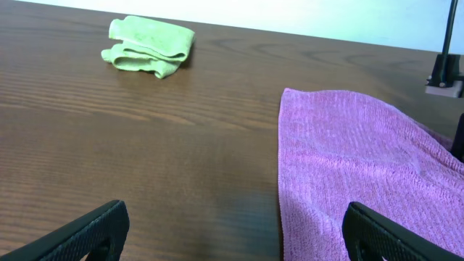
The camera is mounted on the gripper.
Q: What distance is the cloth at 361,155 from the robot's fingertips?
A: 0.275 metres
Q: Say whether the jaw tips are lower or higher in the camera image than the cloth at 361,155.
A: lower
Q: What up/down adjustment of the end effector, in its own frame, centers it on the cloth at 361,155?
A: 0.094 metres down
